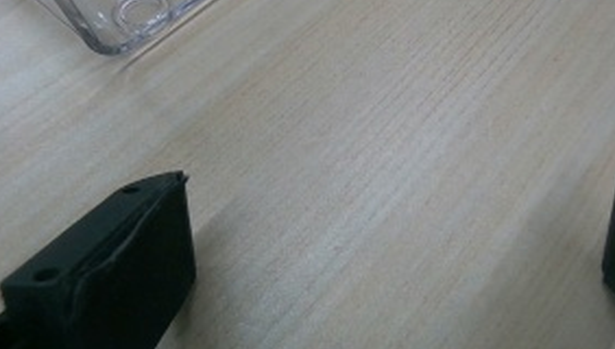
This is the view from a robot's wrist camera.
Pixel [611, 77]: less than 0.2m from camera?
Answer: yes
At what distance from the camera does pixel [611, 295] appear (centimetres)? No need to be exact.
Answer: That's 10cm.
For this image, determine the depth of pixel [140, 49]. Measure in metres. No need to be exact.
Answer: Estimated at 0.14m.
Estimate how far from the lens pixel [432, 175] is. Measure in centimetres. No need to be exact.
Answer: Depth: 12cm.
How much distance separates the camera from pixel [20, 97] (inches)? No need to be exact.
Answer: 6in, roughly.
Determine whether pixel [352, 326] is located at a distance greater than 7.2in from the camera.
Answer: no
